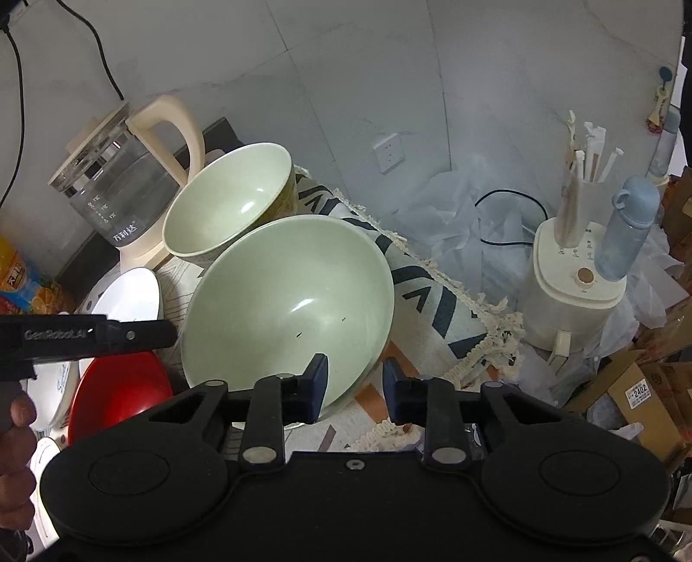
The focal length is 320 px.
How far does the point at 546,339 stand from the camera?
0.566m

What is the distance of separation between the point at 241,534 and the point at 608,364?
750mm

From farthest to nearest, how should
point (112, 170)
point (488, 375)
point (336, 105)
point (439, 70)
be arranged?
point (439, 70) → point (336, 105) → point (112, 170) → point (488, 375)

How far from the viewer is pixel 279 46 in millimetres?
443

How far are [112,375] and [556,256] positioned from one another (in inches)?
25.60

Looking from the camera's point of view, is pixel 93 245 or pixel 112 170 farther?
pixel 93 245

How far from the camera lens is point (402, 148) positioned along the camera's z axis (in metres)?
0.788

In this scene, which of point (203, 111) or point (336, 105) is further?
point (336, 105)

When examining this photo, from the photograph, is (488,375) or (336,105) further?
(336,105)

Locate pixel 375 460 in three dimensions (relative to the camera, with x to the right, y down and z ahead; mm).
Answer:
(4, 34, 57)

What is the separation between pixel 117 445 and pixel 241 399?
40 mm

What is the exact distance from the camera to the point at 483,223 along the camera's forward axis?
822mm

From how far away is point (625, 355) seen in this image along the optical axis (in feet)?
1.543

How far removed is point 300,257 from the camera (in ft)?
0.785

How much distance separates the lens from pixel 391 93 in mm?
658

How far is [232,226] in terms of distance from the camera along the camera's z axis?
343 millimetres

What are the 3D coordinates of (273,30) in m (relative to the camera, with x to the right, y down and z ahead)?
(-0.141, -0.444, 0.416)

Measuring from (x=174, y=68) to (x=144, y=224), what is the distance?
27.3 centimetres

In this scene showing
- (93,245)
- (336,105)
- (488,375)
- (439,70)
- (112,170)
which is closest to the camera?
(488,375)

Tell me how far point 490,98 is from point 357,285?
0.690 meters

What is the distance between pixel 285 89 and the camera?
510mm

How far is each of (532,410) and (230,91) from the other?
0.588m

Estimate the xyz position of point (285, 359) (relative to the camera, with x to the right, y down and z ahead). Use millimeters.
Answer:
(-52, 56, 234)
